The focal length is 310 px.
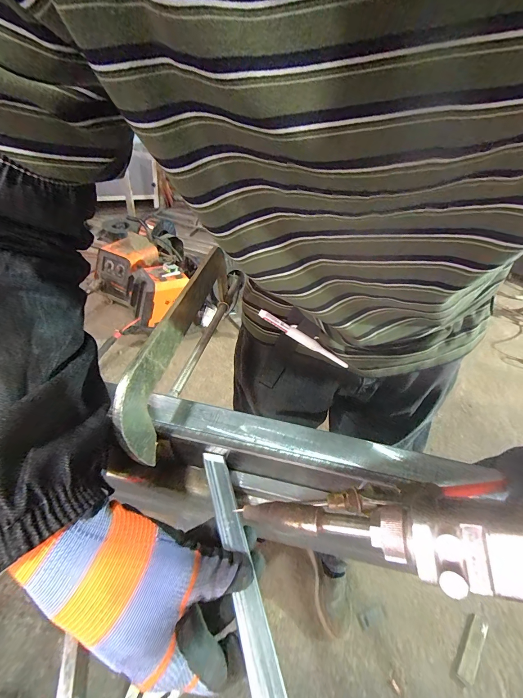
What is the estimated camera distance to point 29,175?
0.663 feet

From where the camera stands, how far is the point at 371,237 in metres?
0.262

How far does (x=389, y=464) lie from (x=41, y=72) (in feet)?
1.296

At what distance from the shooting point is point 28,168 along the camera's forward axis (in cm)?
19.7

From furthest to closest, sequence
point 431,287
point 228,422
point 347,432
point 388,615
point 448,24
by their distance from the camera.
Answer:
point 388,615, point 347,432, point 228,422, point 431,287, point 448,24

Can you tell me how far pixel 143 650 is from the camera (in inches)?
6.23

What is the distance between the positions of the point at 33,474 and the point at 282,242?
234 mm

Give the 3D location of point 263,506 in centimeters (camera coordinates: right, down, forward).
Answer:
(0.1, 10.6, 20.5)

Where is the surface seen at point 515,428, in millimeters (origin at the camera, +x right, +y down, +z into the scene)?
(1189, 375, 1437)

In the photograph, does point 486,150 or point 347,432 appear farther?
point 347,432

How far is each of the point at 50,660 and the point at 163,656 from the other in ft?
2.982

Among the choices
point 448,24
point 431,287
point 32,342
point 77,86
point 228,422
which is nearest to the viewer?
point 448,24

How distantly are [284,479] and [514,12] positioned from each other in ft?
1.104

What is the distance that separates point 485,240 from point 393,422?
0.385 metres

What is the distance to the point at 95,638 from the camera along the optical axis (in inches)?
6.05

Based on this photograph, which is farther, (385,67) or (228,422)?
(228,422)

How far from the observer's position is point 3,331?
7.88 inches

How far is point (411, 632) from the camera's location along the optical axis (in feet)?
2.831

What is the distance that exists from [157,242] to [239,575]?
1751 millimetres

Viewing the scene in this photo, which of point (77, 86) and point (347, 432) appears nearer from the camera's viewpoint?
point (77, 86)

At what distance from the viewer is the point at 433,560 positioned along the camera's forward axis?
14.5 centimetres

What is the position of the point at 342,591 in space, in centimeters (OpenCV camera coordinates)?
(22.8, 68.1, 86.2)

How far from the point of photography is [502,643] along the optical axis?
2.843 feet
